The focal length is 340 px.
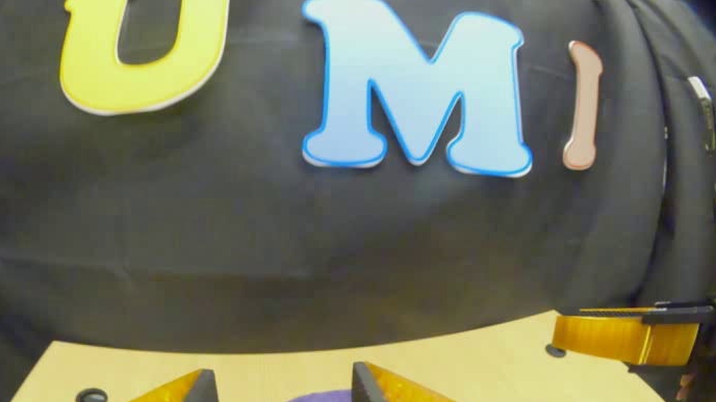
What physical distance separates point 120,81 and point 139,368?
54.9cm

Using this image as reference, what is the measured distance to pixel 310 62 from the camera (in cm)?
47.3

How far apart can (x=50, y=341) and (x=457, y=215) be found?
2.913ft

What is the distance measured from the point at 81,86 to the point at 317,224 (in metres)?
0.465

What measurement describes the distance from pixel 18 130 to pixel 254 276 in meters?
0.543

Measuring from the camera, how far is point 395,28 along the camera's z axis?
0.470m

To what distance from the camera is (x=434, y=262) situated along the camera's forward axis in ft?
1.875

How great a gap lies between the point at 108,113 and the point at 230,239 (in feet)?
0.999

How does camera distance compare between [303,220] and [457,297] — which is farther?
[457,297]

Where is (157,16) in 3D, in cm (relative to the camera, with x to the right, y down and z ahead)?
(-29.0, -35.4, 38.5)

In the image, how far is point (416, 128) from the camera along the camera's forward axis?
50.6 cm

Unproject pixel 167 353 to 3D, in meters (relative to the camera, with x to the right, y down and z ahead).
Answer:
(-0.330, 0.312, 0.463)

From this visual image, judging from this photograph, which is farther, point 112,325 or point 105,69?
point 112,325

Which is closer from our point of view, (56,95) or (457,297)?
(56,95)

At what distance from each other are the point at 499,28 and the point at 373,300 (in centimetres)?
61.7

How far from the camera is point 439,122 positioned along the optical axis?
51.4 centimetres

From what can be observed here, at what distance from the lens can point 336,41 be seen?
1.453ft

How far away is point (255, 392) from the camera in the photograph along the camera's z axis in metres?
0.422

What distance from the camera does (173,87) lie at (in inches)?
16.15

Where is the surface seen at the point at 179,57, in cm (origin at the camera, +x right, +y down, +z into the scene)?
(-24.7, -25.4, 40.2)

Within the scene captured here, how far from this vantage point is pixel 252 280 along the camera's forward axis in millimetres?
499
